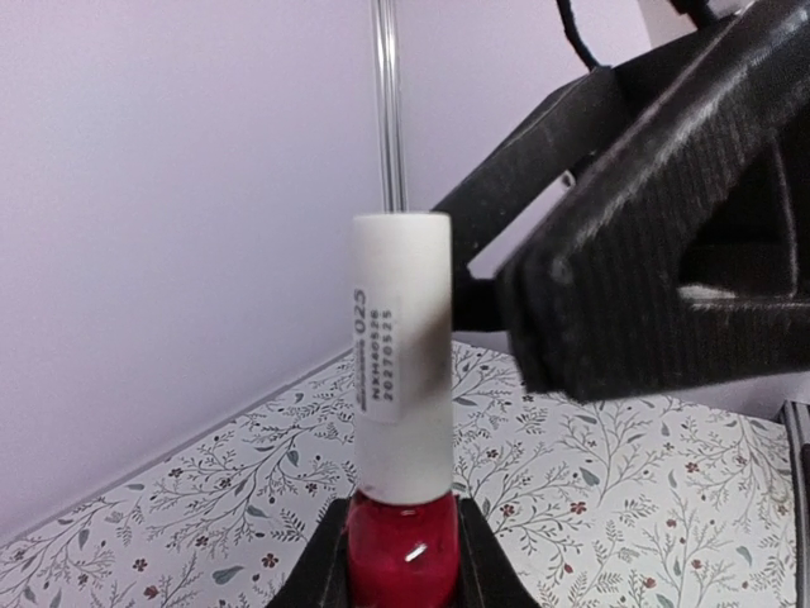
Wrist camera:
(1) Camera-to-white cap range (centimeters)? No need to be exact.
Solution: About 6 centimeters
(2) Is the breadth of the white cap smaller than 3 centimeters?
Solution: Yes
